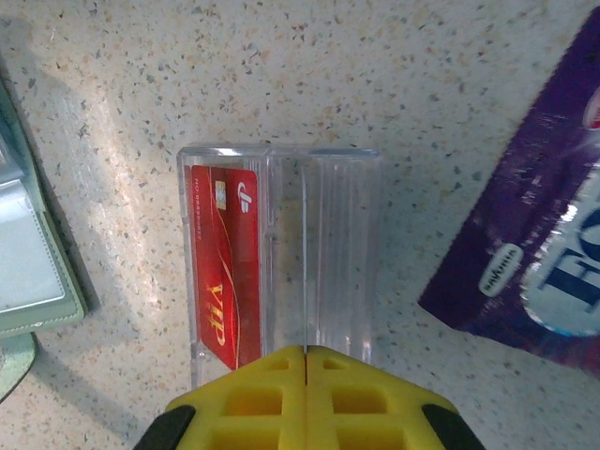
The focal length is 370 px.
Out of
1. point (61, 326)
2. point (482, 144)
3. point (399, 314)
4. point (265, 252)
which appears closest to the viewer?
point (265, 252)

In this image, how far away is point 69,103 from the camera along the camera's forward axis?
170 mm

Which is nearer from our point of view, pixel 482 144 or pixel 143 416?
pixel 482 144

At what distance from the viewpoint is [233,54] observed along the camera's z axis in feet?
0.517

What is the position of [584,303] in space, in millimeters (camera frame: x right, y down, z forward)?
(106, 28, 135)

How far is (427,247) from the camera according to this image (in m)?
0.166

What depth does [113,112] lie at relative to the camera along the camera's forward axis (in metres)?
0.169

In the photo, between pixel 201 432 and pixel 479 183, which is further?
pixel 479 183

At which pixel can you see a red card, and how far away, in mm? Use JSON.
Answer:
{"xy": [225, 262], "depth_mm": 146}

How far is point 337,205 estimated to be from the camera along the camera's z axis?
0.549ft

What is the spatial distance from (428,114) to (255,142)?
0.076 meters

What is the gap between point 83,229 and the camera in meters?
0.183

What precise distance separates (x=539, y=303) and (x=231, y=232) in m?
0.122

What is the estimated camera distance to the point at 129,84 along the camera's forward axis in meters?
0.165

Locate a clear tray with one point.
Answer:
(328, 244)

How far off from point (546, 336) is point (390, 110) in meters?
0.111

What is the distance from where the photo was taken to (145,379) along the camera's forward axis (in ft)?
0.649

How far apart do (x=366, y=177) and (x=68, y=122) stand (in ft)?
0.465

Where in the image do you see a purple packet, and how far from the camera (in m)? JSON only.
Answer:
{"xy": [534, 234], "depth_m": 0.143}

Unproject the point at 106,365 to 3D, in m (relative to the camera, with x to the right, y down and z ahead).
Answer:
(-0.107, 0.075, 0.199)
